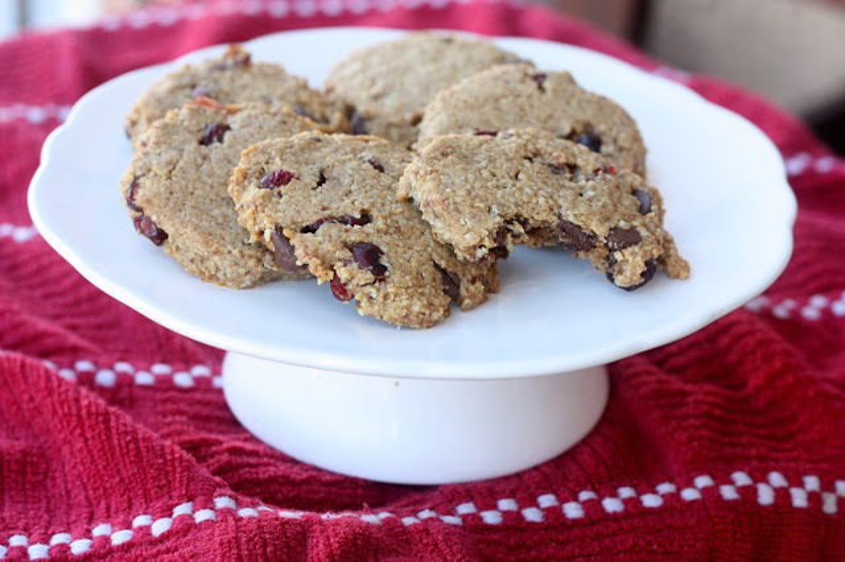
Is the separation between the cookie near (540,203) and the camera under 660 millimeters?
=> yep
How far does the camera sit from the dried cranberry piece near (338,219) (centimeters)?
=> Around 36.8 centimeters.
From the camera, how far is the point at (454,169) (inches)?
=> Around 14.7 inches.
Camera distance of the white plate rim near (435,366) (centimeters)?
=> 34.1 centimeters, roughly.
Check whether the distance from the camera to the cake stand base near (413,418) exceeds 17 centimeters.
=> yep
